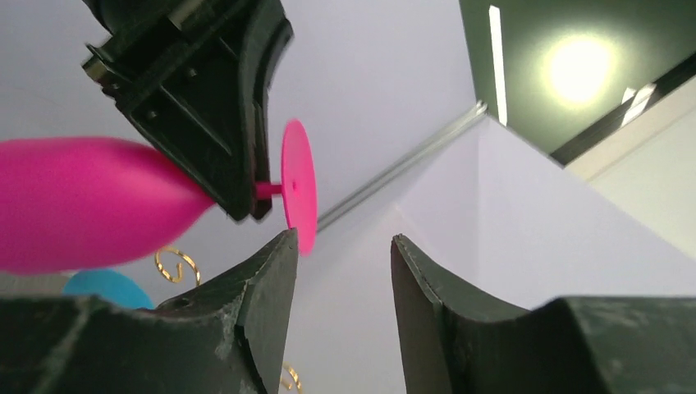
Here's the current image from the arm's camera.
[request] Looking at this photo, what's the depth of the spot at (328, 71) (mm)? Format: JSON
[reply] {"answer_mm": 706}
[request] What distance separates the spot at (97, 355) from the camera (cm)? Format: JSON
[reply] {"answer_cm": 3.6}
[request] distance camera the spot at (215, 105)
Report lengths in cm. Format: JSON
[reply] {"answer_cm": 18.6}
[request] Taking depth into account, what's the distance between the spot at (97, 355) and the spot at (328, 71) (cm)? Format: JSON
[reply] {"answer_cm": 72.3}
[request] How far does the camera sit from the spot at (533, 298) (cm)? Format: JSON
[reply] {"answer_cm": 66.7}
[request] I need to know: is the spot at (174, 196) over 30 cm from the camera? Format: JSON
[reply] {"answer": false}
